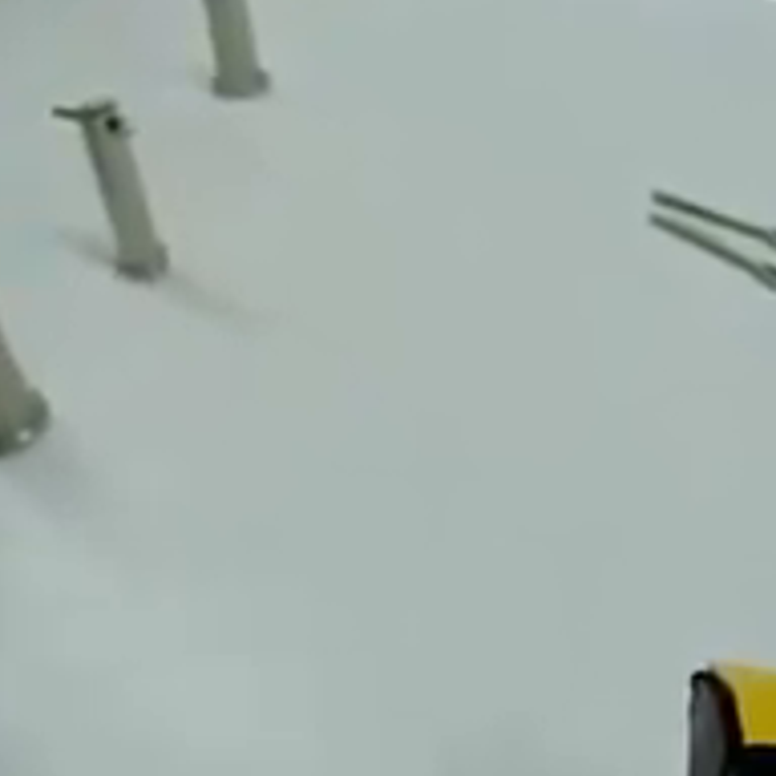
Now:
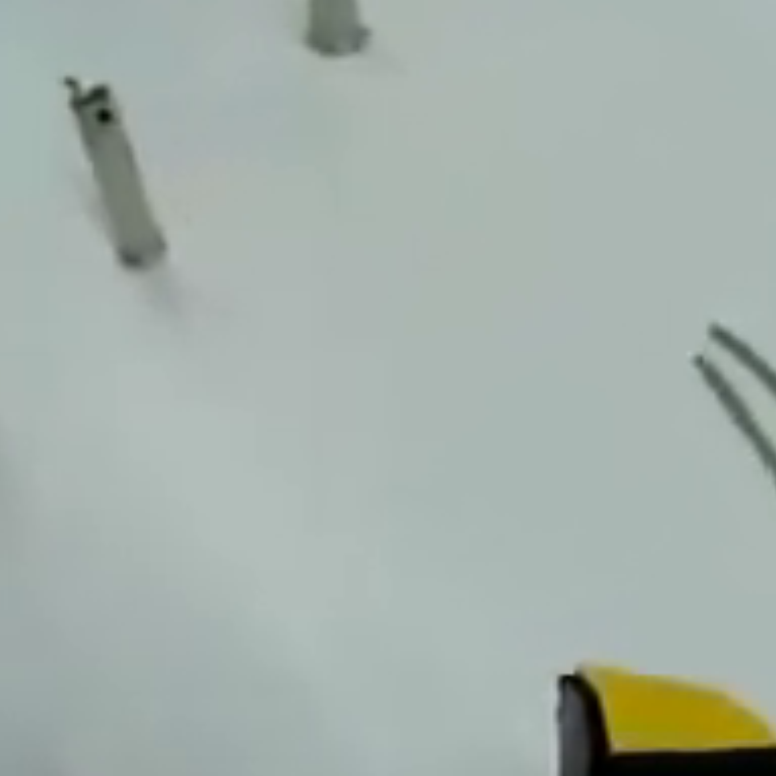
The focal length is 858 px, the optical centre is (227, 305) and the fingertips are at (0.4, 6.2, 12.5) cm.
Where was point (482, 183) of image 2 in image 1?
[418, 155]
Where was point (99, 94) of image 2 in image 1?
[107, 107]
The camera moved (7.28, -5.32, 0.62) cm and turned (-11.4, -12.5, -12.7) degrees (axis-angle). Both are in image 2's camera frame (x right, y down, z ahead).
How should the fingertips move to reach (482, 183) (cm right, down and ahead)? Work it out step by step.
Match in image 1: (418, 155)
Lens distortion: small
Corrected for the turn = (418, 155) rotated by (11.4, 12.5, 12.7) degrees = (698, 26)
Disparity in x = 698 - 482 = 216 px
Pixels from centre = 698 - 227 = 471 px
Depth = (focal length * move right - pixels from centre * move ahead) / disparity = (858 * 7.28 - 471 * 0.62) / 216 = (6246.24 - 292.02) / 216 = 5954.22 / 216 = 27.6 cm
Right of the camera ~ 8.5 cm
Down from the camera ~ -4.0 cm
Offset = (right, down, depth) - fingertips = (8.5, -4.0, 27.6) - (0.4, 6.2, 12.5) = (8.1, -10.2, 15.1) cm
Between the fingers? no
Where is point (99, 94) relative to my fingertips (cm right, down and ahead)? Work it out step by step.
Match in image 1: (107, 107)
Lens distortion: small
Corrected for the turn = (107, 107) rotated by (11.4, 12.5, 12.7) degrees = (362, -85)
Disparity in x = 362 - 99 = 263 px
Pixels from centre = 362 - 227 = 135 px
Depth = (focal length * move right - pixels from centre * move ahead) / disparity = (858 * 7.28 - 135 * 0.62) / 263 = (6246.24 - 83.7) / 263 = 6162.54 / 263 = 23.4 cm
Right of the camera ~ -3.6 cm
Down from the camera ~ -5.9 cm
Offset = (right, down, depth) - fingertips = (-3.6, -5.9, 23.4) - (0.4, 6.2, 12.5) = (-4.0, -12.1, 10.9) cm
Between the fingers? no
